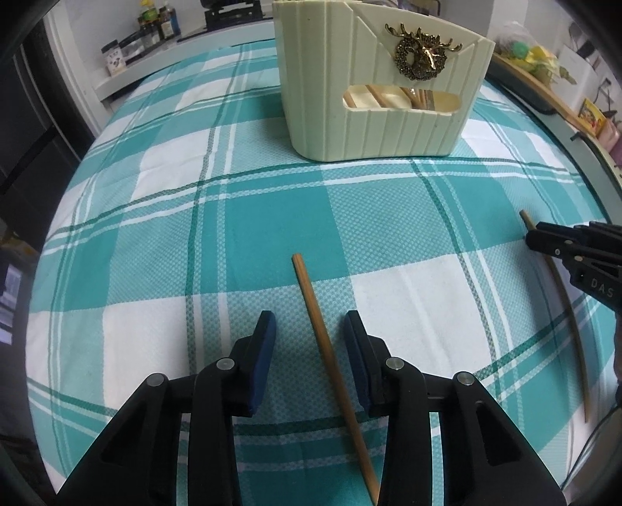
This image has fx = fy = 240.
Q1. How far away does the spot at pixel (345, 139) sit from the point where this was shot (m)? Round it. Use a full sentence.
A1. From the viewpoint of this photo, the spot at pixel (345, 139) is 0.16 metres away.

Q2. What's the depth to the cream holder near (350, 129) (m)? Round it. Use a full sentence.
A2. Looking through the camera, the cream holder near (350, 129) is about 0.15 metres away.

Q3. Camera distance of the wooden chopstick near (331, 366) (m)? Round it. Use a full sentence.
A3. The wooden chopstick near (331, 366) sits 0.11 metres from the camera.

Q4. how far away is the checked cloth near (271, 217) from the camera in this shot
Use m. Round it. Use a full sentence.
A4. The checked cloth near (271, 217) lies at roughly 0.15 metres from the camera.

